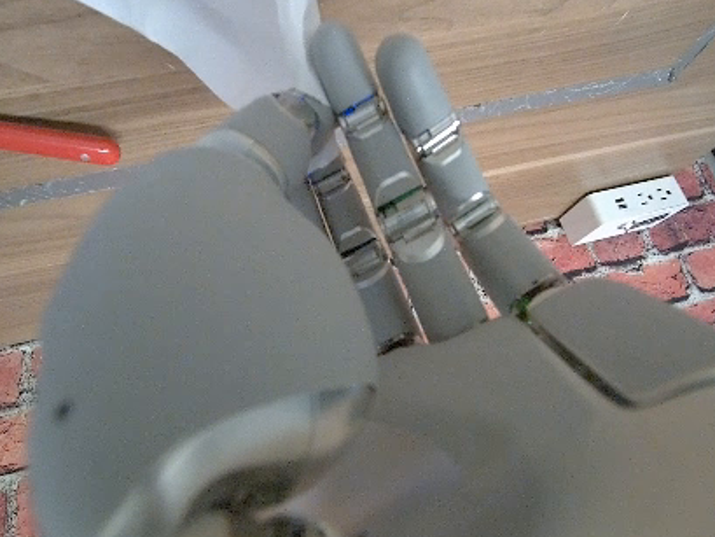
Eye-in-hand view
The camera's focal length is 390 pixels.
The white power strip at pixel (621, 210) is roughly 5.9 centimeters across.
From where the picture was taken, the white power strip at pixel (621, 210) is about 53.2 centimeters away.
